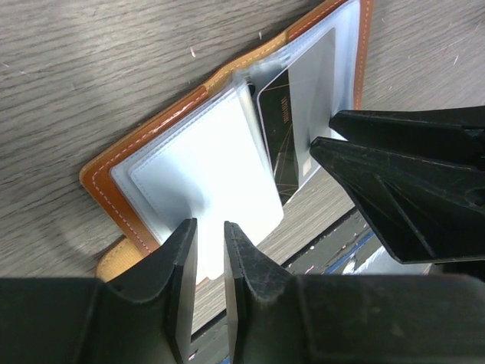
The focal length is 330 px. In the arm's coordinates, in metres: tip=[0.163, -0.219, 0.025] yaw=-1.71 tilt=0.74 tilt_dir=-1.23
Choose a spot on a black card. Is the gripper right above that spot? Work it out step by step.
Black card: at (274, 97)
Going straight down, the gripper lands at: (196, 216)
Gap right in the image ≈ 0.039 m
Gap up in the image ≈ 0.050 m
Image right, in the arm's axes = (cos(yaw), sin(yaw)) = (cos(-1.71), sin(-1.71)) = (-0.139, -0.990)
Image up, in the arm's axes = (-sin(yaw), cos(yaw)) = (0.990, -0.139)
Move = gap right × image right + gap up × image up = 0.039 × (-0.139, -0.990) + 0.050 × (0.990, -0.139) = (0.044, -0.046) m
New position = tip + move = (0.163, -0.219) + (0.044, -0.046) = (0.207, -0.265) m
Distance to move = √(0.044² + (-0.046)²) = 0.064 m
Lined up (within 0.02 m)? 0.064 ≥ 0.02, so no
